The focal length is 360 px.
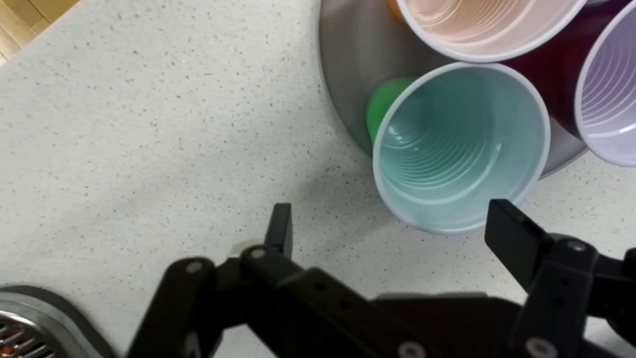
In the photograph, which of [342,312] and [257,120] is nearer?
[342,312]

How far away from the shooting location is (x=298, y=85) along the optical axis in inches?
11.22

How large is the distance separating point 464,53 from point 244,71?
6.49 inches

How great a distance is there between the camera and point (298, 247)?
1.104 feet

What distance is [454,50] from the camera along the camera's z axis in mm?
178

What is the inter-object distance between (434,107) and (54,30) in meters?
0.28

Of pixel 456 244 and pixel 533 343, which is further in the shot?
pixel 456 244

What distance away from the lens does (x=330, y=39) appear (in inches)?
10.59

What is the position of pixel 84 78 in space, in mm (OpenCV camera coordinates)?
(-178, -76, 275)

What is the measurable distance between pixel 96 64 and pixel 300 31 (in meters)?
0.15

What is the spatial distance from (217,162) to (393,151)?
145 millimetres

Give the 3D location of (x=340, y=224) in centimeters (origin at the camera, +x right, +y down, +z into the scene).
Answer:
(1.8, 4.1, 33.0)

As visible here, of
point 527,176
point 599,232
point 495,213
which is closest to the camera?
point 495,213

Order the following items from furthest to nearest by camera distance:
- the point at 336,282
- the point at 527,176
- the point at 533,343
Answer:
the point at 527,176, the point at 336,282, the point at 533,343

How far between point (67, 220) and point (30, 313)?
0.08 metres

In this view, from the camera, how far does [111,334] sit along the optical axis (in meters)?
0.36

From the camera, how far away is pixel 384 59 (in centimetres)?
27.6

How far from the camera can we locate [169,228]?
32.5cm

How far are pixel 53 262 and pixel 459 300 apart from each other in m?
0.36

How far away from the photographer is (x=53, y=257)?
1.075 feet

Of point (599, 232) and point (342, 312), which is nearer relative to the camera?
point (342, 312)

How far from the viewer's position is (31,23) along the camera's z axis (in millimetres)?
1020

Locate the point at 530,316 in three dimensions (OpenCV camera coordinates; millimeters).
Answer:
(46, 30, 80)
